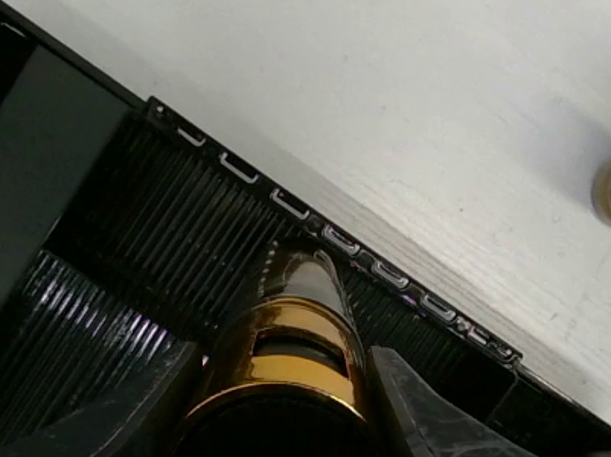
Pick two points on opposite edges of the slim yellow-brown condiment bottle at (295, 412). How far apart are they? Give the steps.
True size ~ 3.2 cm
Edges: (186, 412), (369, 412)
Size in the image = 369 - 186 = 183 px
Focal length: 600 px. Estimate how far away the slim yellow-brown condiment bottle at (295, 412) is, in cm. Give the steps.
Depth = focal length * true size / size in the image = 600 * 3.2 / 183 = 10.5 cm
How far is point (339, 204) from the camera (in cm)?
31.2
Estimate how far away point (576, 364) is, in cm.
33.4
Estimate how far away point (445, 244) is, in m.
0.32
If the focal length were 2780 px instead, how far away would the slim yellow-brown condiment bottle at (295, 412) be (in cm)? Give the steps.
Depth = focal length * true size / size in the image = 2780 * 3.2 / 183 = 48.6 cm
